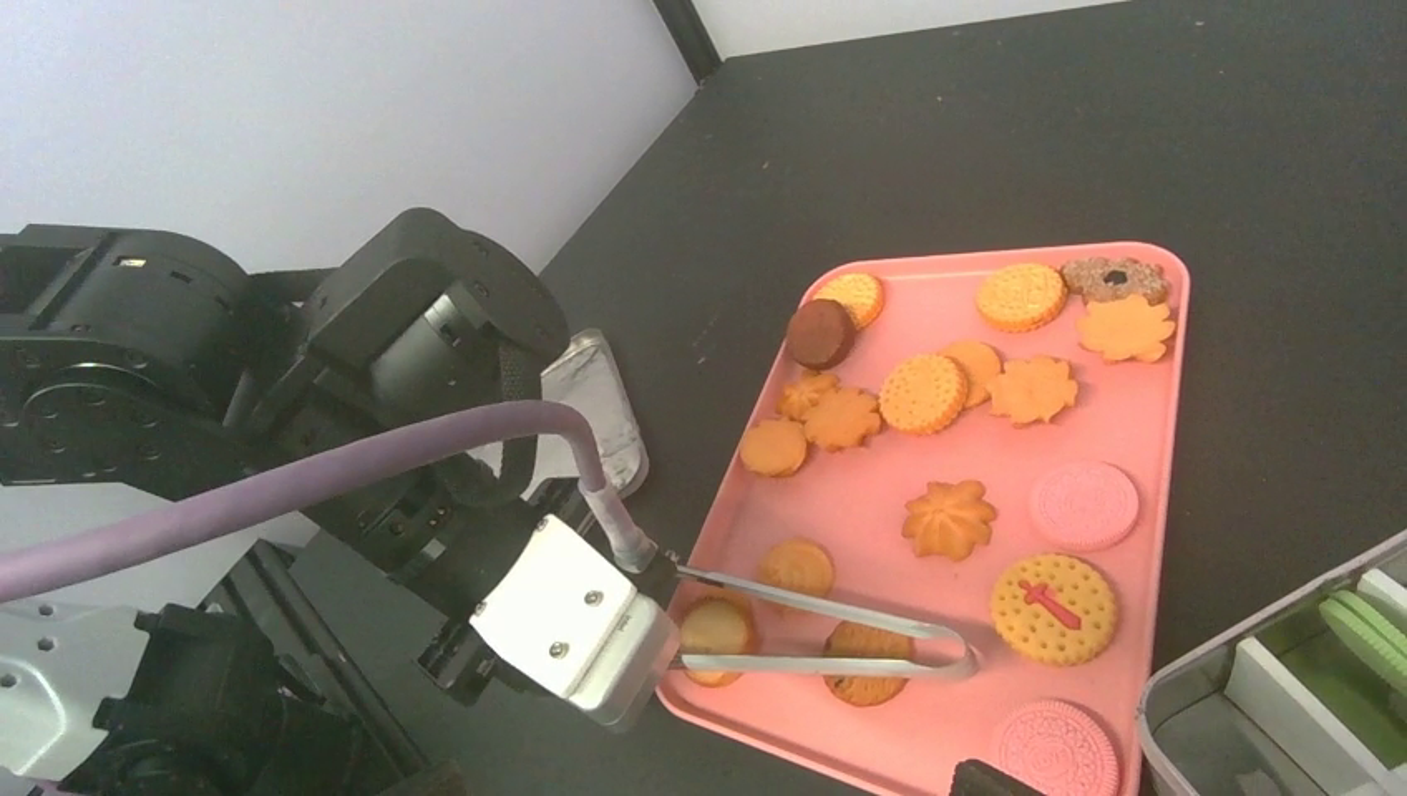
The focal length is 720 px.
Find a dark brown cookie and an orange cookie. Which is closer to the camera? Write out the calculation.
Dark brown cookie: pixel (818, 327), depth ≈ 44.1 cm
Orange cookie: pixel (925, 385), depth ≈ 38.5 cm
Compare the depths: 38.5 < 44.1
Closer: orange cookie
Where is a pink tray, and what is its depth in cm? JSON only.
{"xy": [891, 747], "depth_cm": 29.9}
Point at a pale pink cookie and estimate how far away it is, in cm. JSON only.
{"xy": [1082, 493], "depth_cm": 32.0}
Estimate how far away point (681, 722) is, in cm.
35.4
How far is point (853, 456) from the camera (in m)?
0.398
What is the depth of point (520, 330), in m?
0.234
